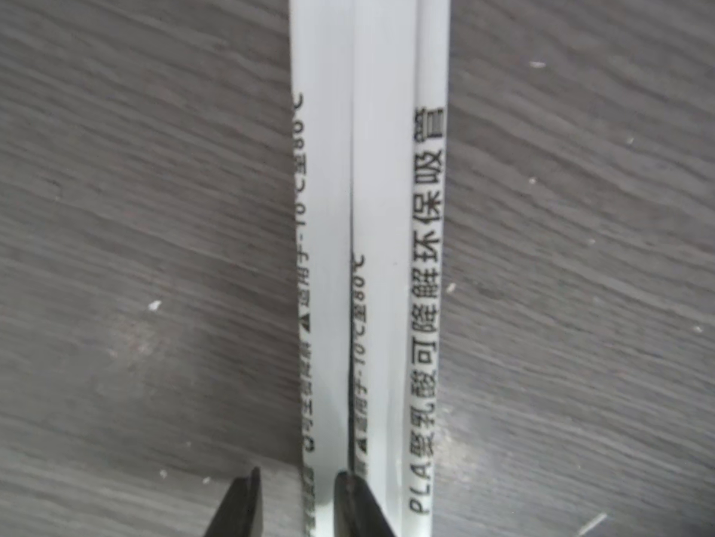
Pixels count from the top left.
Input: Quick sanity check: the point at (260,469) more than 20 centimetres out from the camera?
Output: no
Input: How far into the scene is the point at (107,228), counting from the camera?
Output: around 7.7 centimetres
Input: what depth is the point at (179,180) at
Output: around 7.8 centimetres
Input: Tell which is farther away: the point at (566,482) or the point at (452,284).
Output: the point at (566,482)
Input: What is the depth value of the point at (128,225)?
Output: around 7.8 centimetres
